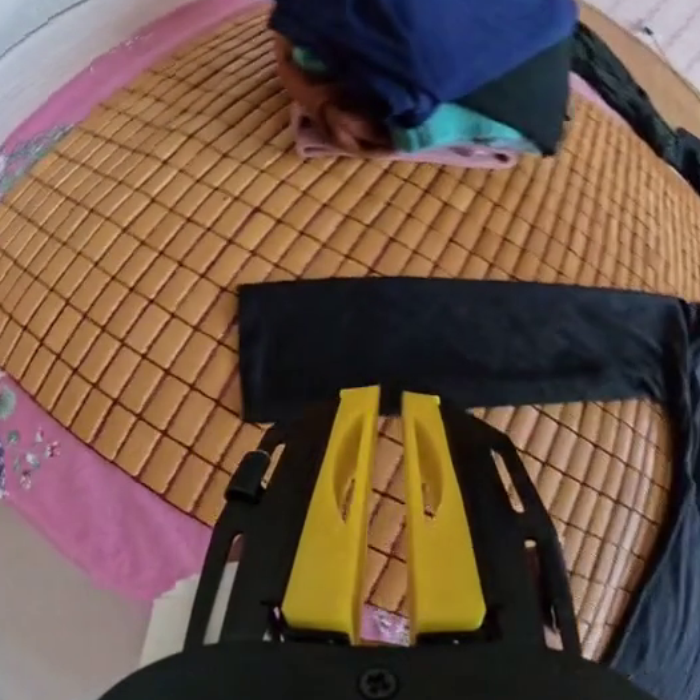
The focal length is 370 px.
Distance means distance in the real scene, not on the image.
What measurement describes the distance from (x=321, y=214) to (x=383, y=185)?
2.98 inches

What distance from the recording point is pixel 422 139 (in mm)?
291

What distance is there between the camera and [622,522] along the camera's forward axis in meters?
0.277

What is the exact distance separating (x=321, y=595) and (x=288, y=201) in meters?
0.335

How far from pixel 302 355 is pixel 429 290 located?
0.123 meters

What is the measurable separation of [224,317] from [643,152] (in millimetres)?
751

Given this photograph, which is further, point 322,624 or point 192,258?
point 192,258

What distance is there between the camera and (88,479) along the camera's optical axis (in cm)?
23.9

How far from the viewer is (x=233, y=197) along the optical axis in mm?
330

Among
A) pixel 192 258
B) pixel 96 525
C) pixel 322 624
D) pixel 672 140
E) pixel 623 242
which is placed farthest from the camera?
pixel 672 140

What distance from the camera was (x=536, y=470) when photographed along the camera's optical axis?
11.16 inches

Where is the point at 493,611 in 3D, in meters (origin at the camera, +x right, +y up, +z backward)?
(0.025, -0.047, -0.054)

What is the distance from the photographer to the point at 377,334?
0.988ft

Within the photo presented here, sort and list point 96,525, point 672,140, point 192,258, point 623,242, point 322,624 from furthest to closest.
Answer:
point 672,140 > point 623,242 > point 192,258 > point 96,525 > point 322,624

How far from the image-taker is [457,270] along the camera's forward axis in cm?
33.8

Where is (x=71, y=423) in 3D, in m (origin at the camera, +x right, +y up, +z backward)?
(-0.222, -0.051, -0.248)

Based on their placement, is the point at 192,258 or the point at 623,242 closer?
the point at 192,258

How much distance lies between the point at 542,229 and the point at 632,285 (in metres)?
0.142

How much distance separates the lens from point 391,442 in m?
0.277

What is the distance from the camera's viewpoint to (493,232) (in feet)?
1.186

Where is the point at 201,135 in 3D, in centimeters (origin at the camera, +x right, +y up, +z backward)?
(-15.9, 22.6, -34.8)

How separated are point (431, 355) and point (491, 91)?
0.801ft

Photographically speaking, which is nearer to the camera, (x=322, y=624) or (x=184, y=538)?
(x=322, y=624)
